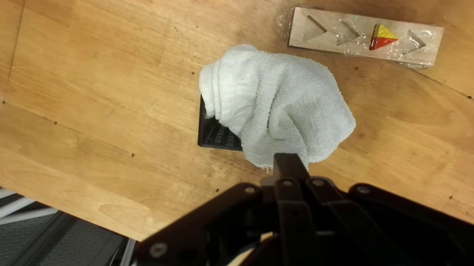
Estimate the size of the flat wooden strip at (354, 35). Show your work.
Actual span ≈ 21.4 cm
Edges: (292, 26), (438, 47)
Span in pixels = sqrt((438 - 292)^2 + (47 - 26)^2) = 148 px
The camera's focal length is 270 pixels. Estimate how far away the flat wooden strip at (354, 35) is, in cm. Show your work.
Depth = focal length * actual span / span in pixels = 270 * 21.4 / 148 = 39.0 cm
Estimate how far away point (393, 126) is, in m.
0.433
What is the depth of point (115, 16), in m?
0.404
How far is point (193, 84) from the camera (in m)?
0.424
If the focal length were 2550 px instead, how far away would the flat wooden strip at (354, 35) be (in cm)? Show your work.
Depth = focal length * actual span / span in pixels = 2550 * 21.4 / 148 = 368.7 cm
